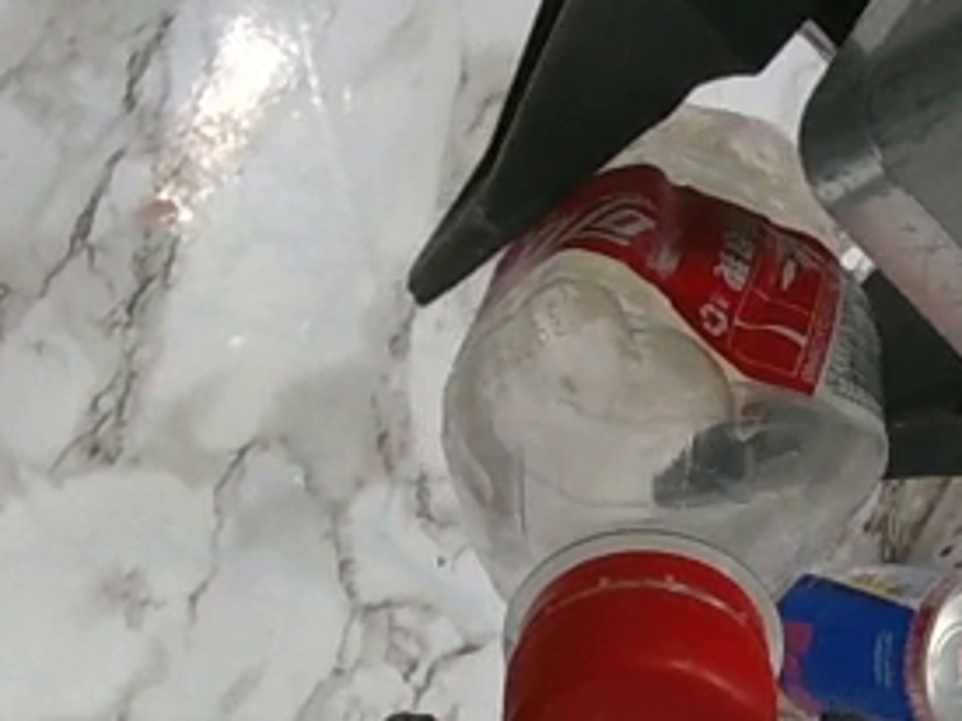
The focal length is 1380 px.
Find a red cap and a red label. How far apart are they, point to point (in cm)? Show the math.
Red cap: at (638, 701), depth ≈ 14.1 cm
Red label: at (746, 281), depth ≈ 19.6 cm
Gap across the image ≈ 5.6 cm
Depth gap = 19.6 - 14.1 = 5.5 cm
Total distance = √(gap across the image² + depth gap²) = √(5.6² + 5.5²) = 7.8 cm
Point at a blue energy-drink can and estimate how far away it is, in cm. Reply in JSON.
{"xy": [918, 649], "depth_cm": 38.6}
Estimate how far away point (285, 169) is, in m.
0.402
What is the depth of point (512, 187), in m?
0.210
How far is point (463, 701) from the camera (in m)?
0.445
